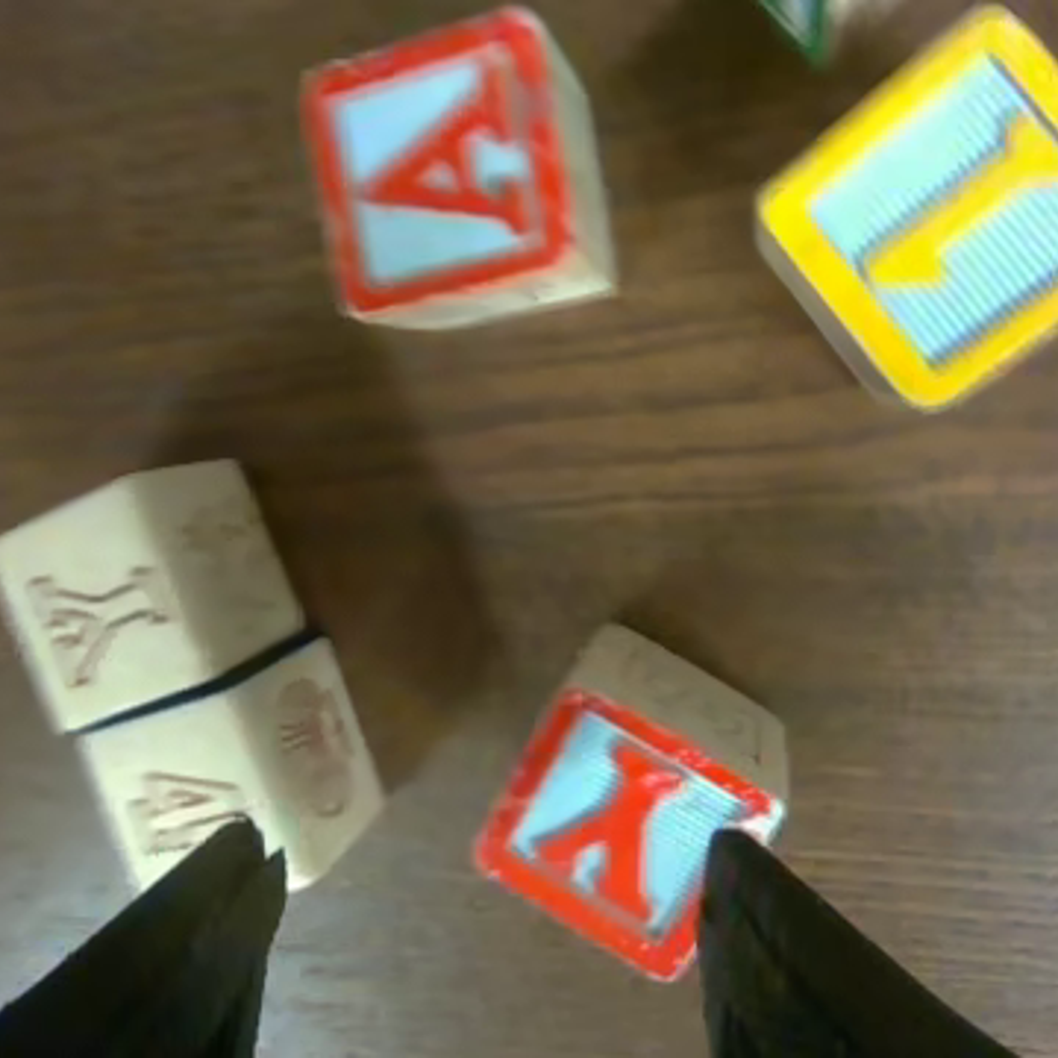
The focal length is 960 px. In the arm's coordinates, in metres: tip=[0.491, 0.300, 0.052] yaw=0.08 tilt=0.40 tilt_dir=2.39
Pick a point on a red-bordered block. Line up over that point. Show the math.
Red-bordered block: pixel (621, 800)
Going straight down, the gripper lands at: (537, 776)
Offset right in the image ≈ 0.010 m
Offset up in the image ≈ -0.002 m
Image right, in the arm's axes = (cos(yaw), sin(yaw)) = (cos(0.08), sin(0.08)) = (0.997, 0.080)
Image up, in the arm's axes = (-sin(yaw), cos(yaw)) = (-0.080, 0.997)
Move = offset right × image right + offset up × image up = 0.010 × (0.997, 0.080) + (-0.002) × (-0.080, 0.997) = (0.010, -0.001) m
New position = tip + move = (0.491, 0.300) + (0.010, -0.001) = (0.501, 0.299) m
Distance to move = √(0.010² + (-0.001)²) = 0.010 m
Lined up before moving (within 0.02 m)? 0.010 < 0.02, so yes
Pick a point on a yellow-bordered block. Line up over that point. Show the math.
Yellow-bordered block: pixel (968, 204)
Going straight down, the gripper lands at: (537, 776)
Offset right in the image ≈ 0.045 m
Offset up in the image ≈ 0.068 m
Image right, in the arm's axes = (cos(yaw), sin(yaw)) = (cos(0.08), sin(0.08)) = (0.997, 0.080)
Image up, in the arm's axes = (-sin(yaw), cos(yaw)) = (-0.080, 0.997)
Move = offset right × image right + offset up × image up = 0.045 × (0.997, 0.080) + 0.068 × (-0.080, 0.997) = (0.039, 0.071) m
New position = tip + move = (0.491, 0.300) + (0.039, 0.071) = (0.530, 0.371) m
Distance to move = √(0.039² + 0.071²) = 0.081 m
Lined up before moving (within 0.02 m)? 0.081 ≥ 0.02, so no
